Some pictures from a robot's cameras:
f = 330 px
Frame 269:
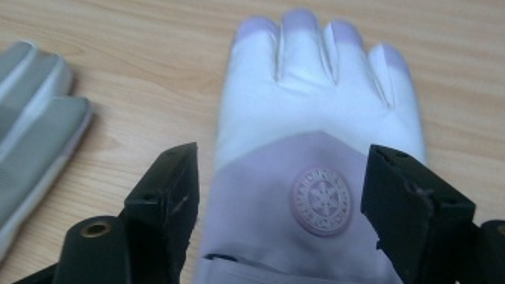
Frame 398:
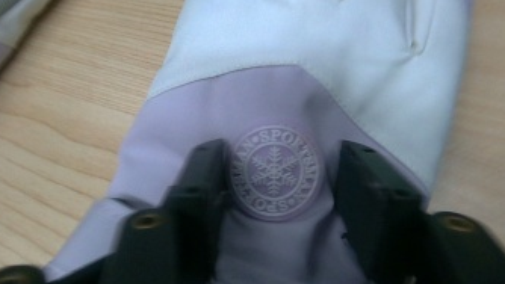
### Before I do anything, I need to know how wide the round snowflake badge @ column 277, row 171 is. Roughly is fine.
3 centimetres

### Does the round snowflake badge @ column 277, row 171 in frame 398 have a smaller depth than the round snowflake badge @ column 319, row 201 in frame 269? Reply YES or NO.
YES

